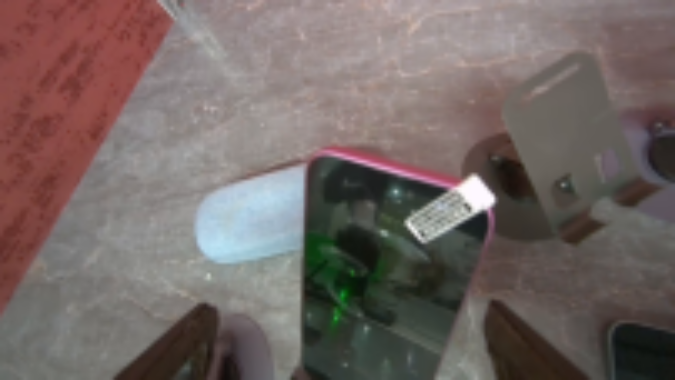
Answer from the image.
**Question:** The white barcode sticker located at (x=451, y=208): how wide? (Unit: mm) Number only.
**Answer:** 11

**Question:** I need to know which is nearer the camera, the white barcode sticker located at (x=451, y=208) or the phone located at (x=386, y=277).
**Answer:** white barcode sticker

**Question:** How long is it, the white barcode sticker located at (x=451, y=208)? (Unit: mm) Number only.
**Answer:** 30

